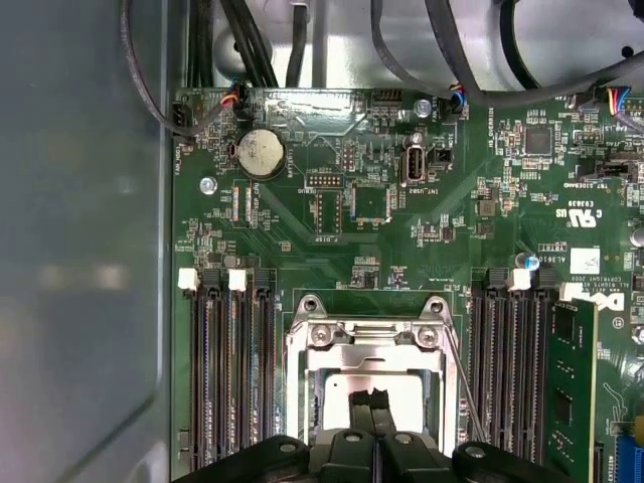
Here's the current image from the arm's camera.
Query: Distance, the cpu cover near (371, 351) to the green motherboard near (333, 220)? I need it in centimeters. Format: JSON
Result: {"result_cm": 6}
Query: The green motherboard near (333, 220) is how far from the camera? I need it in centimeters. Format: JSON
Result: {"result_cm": 18}
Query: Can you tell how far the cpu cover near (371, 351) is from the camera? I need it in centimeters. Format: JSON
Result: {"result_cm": 17}
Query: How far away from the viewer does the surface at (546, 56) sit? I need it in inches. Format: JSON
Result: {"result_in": 7}
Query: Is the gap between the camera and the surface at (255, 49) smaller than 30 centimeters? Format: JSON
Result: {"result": true}
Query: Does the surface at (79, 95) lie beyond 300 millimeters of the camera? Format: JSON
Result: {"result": false}
